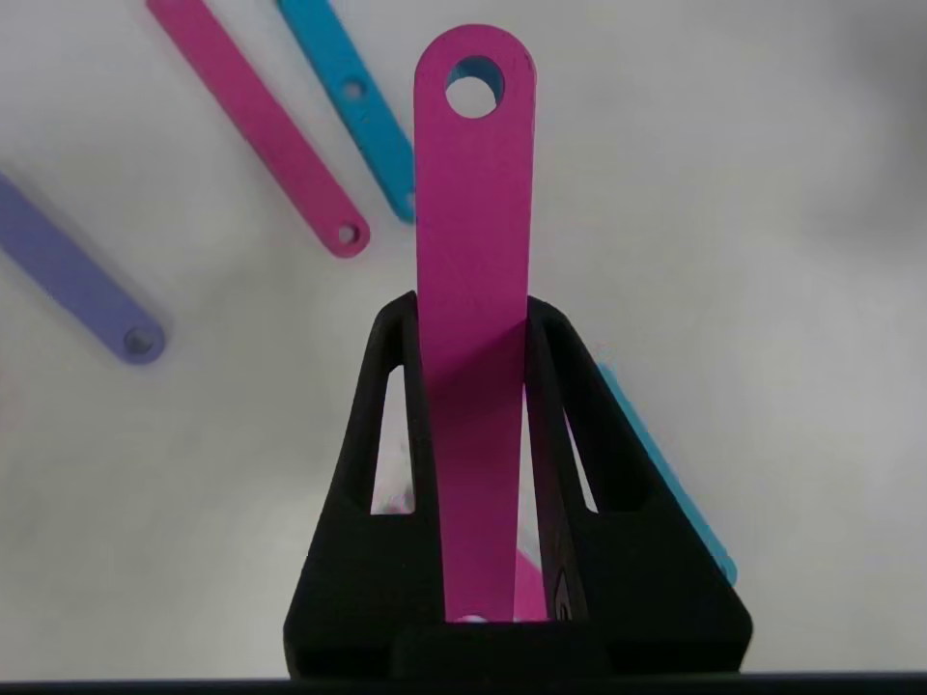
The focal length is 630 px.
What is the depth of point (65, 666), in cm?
20.9
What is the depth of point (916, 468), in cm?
32.5
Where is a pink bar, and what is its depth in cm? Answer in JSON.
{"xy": [472, 151], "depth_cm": 10.8}
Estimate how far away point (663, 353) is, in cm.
28.8
